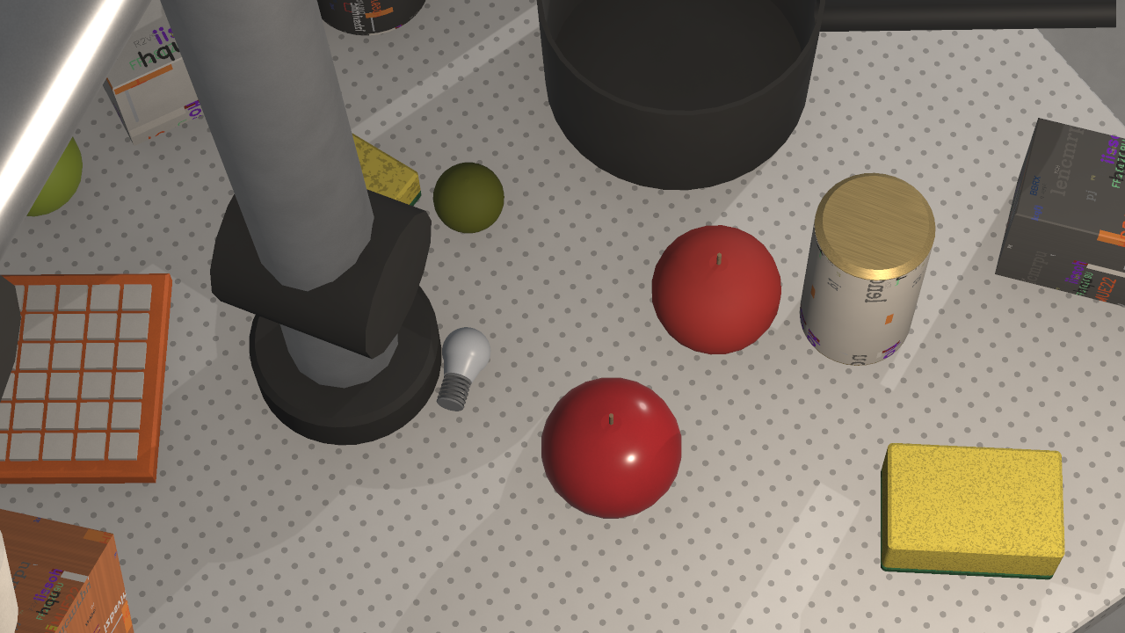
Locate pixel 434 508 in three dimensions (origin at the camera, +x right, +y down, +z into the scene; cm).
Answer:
(-7.3, 11.0, 131.7)

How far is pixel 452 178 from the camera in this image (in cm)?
136.2

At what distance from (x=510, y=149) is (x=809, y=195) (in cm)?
18.6

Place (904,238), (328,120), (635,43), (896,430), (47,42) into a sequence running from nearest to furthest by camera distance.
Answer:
(47,42), (328,120), (904,238), (896,430), (635,43)

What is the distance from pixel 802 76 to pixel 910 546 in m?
0.288

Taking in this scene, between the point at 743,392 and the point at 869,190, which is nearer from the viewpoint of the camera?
the point at 869,190

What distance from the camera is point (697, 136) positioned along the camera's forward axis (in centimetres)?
133.9

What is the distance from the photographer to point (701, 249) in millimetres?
1308

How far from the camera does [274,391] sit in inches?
51.65

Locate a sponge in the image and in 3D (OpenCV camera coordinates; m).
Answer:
(971, 511), at (0.226, 0.107, 1.266)

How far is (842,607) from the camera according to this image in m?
1.287

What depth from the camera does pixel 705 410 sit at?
133.9 centimetres

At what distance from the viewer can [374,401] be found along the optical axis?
130.8 cm

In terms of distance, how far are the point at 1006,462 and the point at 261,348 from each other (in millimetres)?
428

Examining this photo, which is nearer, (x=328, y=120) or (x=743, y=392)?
(x=328, y=120)

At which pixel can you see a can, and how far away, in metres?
(866, 267), 1.241 metres

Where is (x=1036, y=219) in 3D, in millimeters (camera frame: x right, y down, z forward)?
(269, -55, 1301)

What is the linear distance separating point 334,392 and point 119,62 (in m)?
0.243

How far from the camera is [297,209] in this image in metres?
1.107
